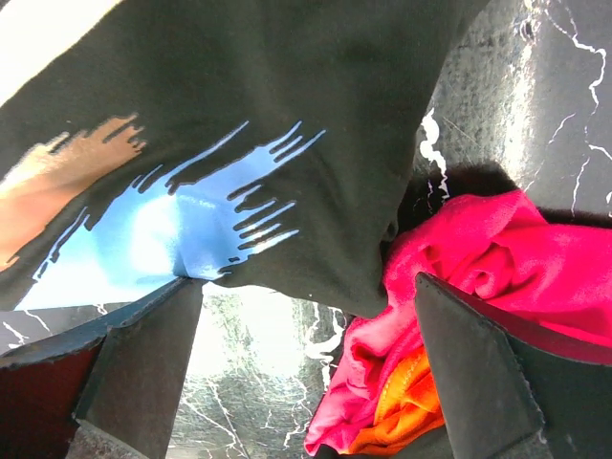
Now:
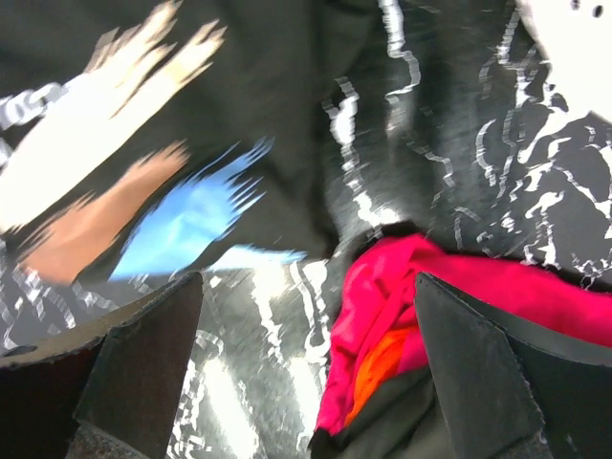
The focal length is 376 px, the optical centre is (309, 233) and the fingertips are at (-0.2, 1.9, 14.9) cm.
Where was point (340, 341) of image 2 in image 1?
[361, 344]
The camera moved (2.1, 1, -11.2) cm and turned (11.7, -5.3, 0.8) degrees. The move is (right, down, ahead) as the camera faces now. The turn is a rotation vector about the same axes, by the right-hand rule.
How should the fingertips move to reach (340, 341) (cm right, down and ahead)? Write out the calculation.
Same point in image 1: (361, 344)
Lens distortion: small
Without the rotation = (361, 344) rotated by (-11.7, 5.3, -0.8) degrees = (406, 436)
Parallax in y = 436 - 341 = 95 px
Pixels from centre = 436 - 233 = 203 px
Depth = (focal length * move down - pixels from centre * move ahead) / parallax = (376 * 1 - 203 * (-11.2)) / 95 = (376 - (-2273.6)) / 95 = 2649.6 / 95 = 27.9 cm
Right of the camera = (x - centre x) * depth / focal length = (340 - 309) * 27.9 / 376 = 2.3 cm
Down from the camera = (y - centre y) * depth / focal length = (341 - 233) * 27.9 / 376 = 8.0 cm
From the fingertips = (right, down, depth) - fingertips = (2.3, 8.0, 27.9) - (-0.2, 1.9, 14.9) = (2.5, 6.1, 13.0) cm
Between the fingers? no
